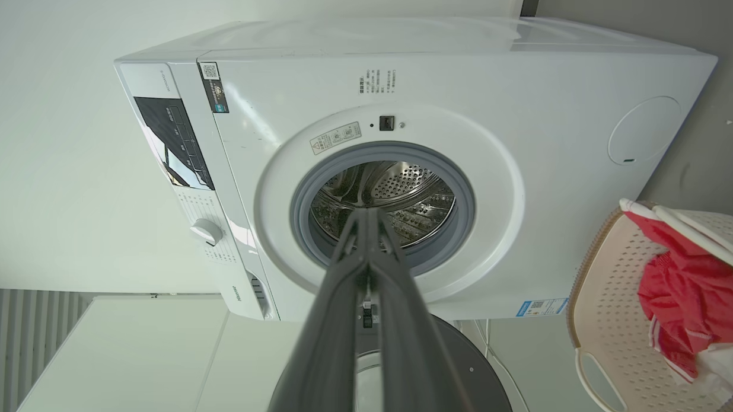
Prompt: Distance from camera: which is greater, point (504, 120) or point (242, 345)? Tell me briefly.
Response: The farther one is point (242, 345).

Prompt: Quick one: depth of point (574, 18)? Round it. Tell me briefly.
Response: Point (574, 18) sits about 68 centimeters away.

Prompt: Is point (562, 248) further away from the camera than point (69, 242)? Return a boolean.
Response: false

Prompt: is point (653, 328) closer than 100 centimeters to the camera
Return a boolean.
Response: true

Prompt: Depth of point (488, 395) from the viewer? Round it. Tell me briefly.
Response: Close to 56 centimeters.

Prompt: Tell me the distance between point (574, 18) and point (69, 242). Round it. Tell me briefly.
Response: 213 centimeters

